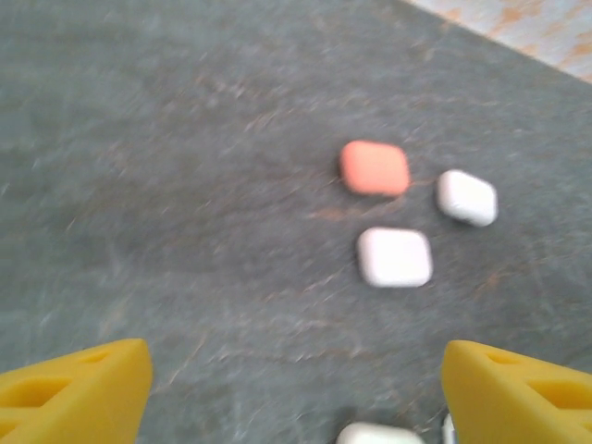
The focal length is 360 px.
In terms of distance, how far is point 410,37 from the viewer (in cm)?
41.5

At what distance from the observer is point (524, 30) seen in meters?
0.51

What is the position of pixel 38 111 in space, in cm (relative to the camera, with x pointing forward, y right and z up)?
(22.9, -16.1, 7.1)

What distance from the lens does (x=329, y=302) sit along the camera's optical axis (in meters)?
0.26

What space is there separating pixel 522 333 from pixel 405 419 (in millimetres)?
146

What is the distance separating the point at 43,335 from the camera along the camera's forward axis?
7.42 inches

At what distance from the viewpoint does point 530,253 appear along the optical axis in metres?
0.36

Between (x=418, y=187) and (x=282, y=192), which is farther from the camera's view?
(x=418, y=187)

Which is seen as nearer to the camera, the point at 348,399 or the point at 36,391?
the point at 36,391

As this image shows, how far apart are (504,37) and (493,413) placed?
23.45 inches

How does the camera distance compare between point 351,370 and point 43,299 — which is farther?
point 351,370

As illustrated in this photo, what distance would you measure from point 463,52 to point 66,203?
1.525 feet

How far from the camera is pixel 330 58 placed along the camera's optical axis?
1.150 feet

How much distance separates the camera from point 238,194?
260 mm

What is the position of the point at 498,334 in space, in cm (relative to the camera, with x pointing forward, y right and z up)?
(30.4, 17.4, -9.4)

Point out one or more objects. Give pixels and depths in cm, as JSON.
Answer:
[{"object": "salmon-pink rounded case", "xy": [373, 167], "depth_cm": 29.1}]

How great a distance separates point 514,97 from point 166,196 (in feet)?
1.46

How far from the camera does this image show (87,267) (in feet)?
0.68
